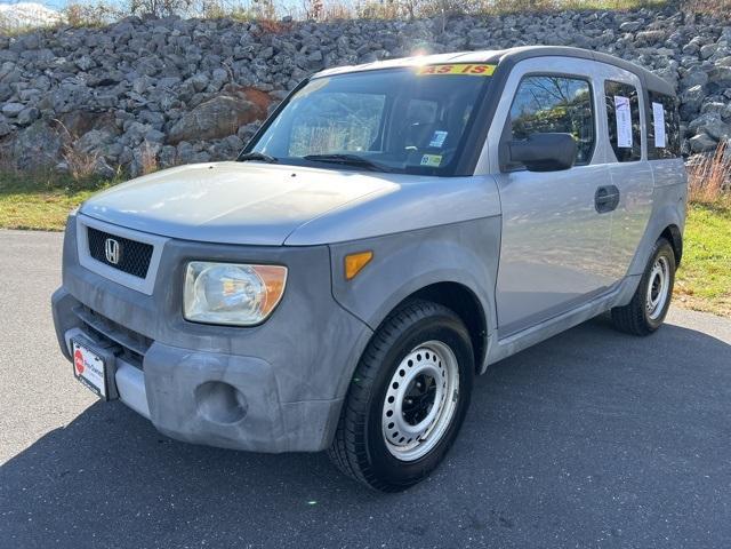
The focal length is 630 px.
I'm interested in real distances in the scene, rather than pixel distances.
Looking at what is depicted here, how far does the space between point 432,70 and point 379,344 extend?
1.75 metres

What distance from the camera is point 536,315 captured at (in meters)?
3.62

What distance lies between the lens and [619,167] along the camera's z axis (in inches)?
164

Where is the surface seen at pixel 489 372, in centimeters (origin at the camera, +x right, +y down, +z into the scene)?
(84, 66, 425)

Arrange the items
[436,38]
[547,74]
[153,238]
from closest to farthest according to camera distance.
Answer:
[153,238] < [547,74] < [436,38]

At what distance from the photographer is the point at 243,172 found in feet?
10.8

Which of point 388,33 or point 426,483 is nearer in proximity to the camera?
point 426,483

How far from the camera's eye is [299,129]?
3912 millimetres

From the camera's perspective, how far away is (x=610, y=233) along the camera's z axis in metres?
4.08

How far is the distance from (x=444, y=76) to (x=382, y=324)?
157cm

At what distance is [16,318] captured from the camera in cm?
500

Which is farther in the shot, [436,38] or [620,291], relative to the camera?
[436,38]

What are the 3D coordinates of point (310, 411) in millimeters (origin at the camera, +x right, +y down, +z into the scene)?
(-216, 532, 2441)

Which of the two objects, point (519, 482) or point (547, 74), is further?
point (547, 74)

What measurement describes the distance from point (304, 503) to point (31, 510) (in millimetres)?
1166

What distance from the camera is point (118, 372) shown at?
106 inches

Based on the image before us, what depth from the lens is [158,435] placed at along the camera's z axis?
10.9 ft

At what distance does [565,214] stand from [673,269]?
2186 millimetres

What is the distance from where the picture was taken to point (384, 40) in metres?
15.1

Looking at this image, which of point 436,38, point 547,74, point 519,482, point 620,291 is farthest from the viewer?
point 436,38

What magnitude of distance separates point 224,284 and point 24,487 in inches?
56.7

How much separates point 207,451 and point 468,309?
1.51 metres

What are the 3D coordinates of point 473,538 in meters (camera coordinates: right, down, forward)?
(0.44, 1.08, 2.58)
